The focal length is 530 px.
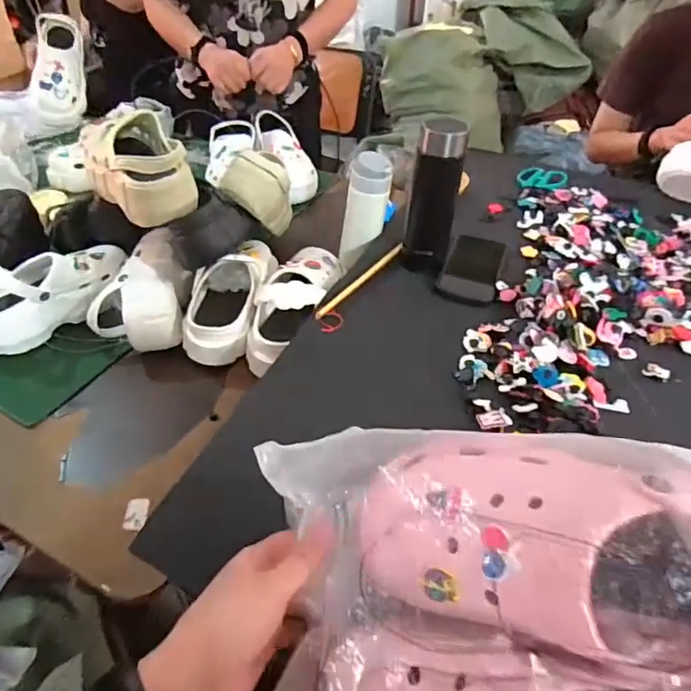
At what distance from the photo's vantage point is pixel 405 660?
1.098ft

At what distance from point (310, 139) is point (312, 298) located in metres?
0.726

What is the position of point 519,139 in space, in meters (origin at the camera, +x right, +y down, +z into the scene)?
(0.760, -0.918, 2.353)

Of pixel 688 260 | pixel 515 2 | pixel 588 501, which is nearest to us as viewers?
pixel 588 501

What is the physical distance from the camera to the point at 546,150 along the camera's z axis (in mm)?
2289

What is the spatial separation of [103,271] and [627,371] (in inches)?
28.61

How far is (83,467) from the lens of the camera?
62.6 centimetres

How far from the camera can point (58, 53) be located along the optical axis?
3.524ft

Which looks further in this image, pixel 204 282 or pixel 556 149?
pixel 556 149

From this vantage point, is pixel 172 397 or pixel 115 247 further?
pixel 115 247

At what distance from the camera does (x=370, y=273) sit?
0.740m

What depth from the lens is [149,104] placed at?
4.063 ft

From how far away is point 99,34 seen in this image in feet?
5.080

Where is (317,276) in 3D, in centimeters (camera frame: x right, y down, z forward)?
(-4.5, -10.6, 79.1)

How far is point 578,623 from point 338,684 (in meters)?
0.137

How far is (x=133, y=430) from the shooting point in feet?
2.192

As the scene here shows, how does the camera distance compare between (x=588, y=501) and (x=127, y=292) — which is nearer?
(x=588, y=501)

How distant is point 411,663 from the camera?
0.334 meters

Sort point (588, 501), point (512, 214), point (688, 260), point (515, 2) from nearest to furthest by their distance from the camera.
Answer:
1. point (588, 501)
2. point (688, 260)
3. point (512, 214)
4. point (515, 2)

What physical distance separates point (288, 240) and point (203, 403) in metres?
0.556

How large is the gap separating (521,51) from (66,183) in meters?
1.916

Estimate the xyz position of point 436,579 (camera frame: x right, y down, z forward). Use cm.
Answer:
(5.3, 14.0, 34.4)

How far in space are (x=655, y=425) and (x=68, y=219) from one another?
2.871 ft
